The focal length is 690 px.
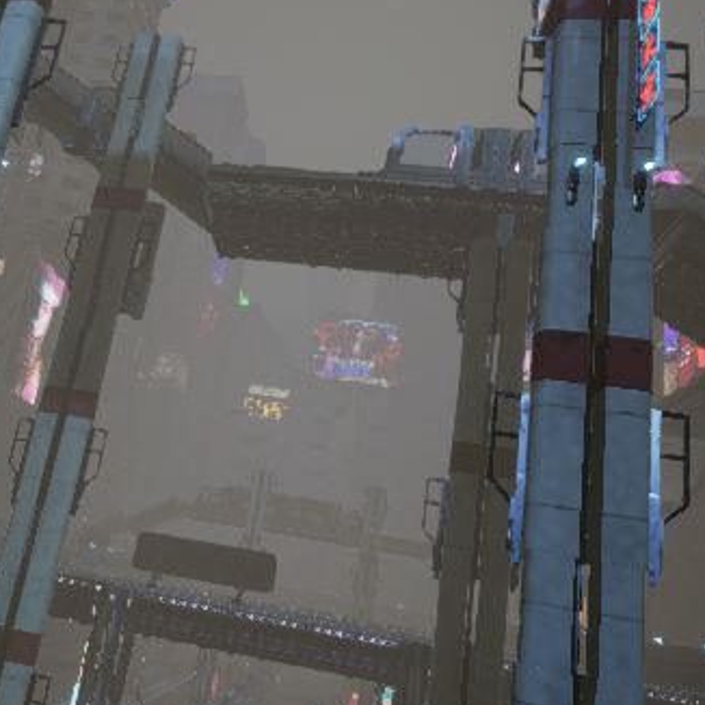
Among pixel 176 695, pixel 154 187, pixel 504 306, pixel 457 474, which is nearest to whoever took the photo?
pixel 457 474

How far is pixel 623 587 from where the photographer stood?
44.5 feet

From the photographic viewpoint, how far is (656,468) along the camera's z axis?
48.0 ft

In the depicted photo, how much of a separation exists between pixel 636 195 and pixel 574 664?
9742 mm

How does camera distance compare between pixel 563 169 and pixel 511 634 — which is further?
pixel 511 634

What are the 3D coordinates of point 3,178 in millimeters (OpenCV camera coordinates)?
(-32938, -16364, 61183)

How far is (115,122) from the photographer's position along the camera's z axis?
97.3 ft

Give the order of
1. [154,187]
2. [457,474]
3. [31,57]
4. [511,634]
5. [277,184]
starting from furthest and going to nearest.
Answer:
[511,634]
[154,187]
[277,184]
[457,474]
[31,57]

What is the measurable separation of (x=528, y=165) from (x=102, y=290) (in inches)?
719

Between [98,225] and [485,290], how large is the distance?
15.7 meters

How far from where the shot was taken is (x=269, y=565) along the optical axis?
3588 centimetres

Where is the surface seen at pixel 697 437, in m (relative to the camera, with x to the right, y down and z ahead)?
(20.54, 5.45, 46.76)

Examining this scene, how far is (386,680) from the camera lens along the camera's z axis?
29.5 m

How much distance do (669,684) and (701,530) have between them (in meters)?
22.6

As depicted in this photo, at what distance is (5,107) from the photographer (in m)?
17.0

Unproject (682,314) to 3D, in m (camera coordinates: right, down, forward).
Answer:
(13.06, -1.41, 31.36)

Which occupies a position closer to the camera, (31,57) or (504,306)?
(31,57)

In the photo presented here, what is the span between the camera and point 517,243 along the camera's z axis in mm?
27773

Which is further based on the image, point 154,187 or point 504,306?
point 154,187

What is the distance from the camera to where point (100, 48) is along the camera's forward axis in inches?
2927

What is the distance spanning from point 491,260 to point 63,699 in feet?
186

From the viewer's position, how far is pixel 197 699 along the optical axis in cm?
5723

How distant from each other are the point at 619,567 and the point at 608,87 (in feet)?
36.3
